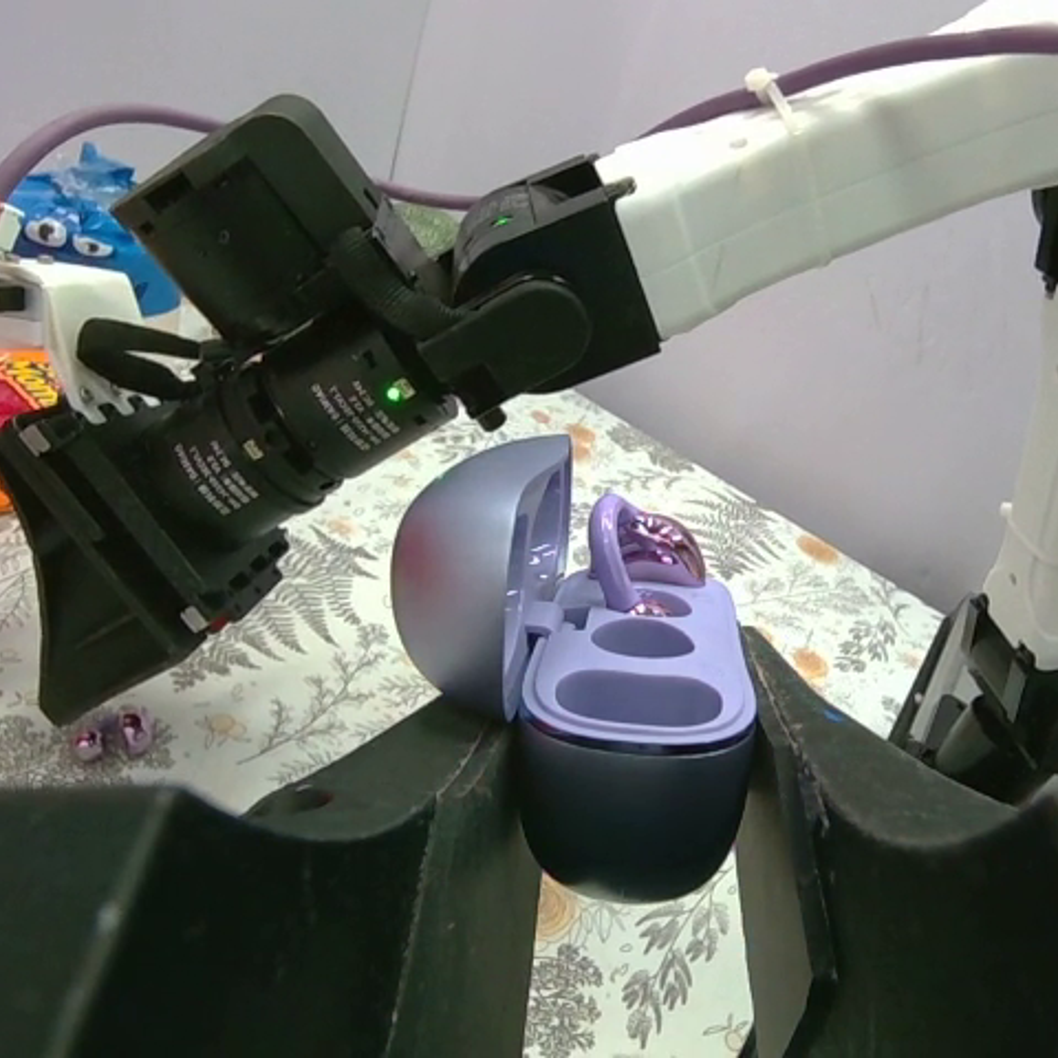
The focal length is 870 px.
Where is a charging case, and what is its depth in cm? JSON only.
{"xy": [629, 706], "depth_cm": 10.0}
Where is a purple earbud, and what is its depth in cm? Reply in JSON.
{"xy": [633, 545], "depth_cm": 13.2}
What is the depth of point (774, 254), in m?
0.298
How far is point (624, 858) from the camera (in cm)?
9.1
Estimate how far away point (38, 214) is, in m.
0.498
